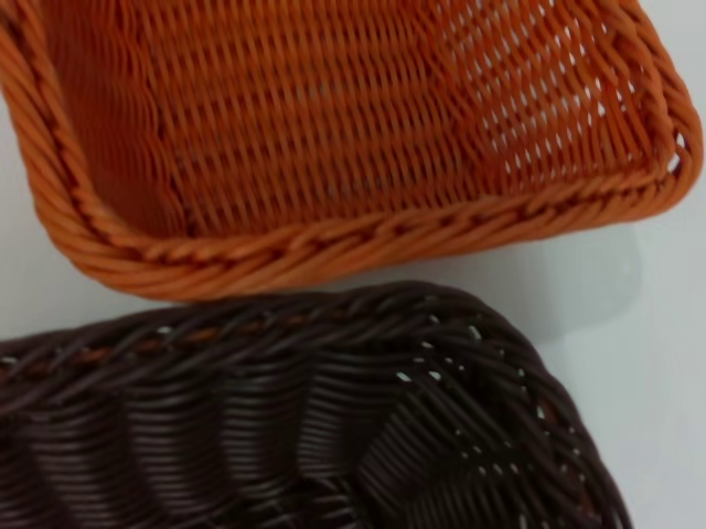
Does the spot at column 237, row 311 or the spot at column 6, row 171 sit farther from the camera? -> the spot at column 6, row 171
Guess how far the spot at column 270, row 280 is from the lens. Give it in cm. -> 17.0 centimetres
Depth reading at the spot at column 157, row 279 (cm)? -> 16.0 centimetres
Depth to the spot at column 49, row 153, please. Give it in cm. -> 16.5 centimetres
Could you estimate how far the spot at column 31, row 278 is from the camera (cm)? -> 22.3 centimetres
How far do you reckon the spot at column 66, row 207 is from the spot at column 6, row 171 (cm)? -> 9.4 centimetres
